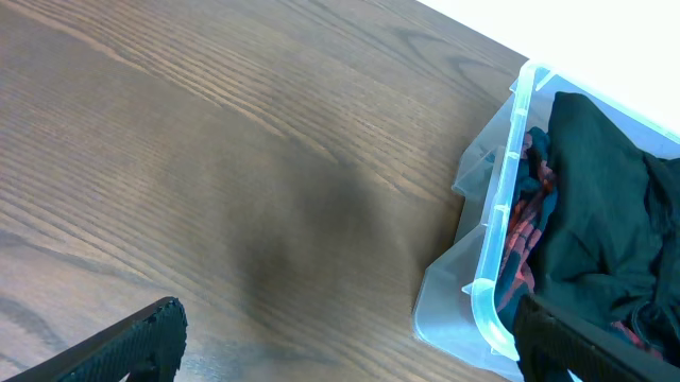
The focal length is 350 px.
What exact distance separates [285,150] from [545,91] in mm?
257

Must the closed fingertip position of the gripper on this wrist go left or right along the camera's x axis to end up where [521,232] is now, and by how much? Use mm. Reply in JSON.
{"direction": "right", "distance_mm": 120}

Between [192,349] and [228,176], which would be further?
[228,176]

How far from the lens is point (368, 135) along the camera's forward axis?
40.1 centimetres

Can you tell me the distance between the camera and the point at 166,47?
37.7 centimetres

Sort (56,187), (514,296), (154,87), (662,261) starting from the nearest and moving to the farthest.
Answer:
1. (514,296)
2. (662,261)
3. (56,187)
4. (154,87)

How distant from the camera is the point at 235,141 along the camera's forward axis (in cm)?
35.1

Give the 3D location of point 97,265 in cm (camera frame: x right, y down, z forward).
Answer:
(-19.4, 5.9, 27.1)

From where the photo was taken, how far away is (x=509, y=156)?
25.3 centimetres

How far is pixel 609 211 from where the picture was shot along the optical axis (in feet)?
0.813

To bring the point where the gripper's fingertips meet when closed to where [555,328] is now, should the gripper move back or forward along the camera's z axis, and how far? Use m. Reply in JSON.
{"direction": "back", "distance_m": 0.020}

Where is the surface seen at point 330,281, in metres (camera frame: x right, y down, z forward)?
(-0.010, 0.083, 0.316)

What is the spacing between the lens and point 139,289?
0.894ft

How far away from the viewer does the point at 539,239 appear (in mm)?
238

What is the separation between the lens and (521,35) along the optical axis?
0.537 meters

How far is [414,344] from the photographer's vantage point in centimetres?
31.3

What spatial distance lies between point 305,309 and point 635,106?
64.0 cm

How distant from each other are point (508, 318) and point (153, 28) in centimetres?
44.8

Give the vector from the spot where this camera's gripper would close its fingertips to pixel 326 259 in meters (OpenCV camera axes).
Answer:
(-0.014, 0.030, 0.229)

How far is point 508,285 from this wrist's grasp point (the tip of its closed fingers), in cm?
17.1

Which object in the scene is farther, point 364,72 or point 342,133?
point 364,72

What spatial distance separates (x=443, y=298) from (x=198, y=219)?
0.727 ft

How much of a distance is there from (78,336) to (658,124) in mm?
512

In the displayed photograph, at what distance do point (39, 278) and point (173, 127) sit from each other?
16.4cm

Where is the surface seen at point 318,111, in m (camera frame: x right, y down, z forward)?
(-0.027, -0.091, 0.395)

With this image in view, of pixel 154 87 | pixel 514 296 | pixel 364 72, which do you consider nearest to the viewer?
pixel 514 296
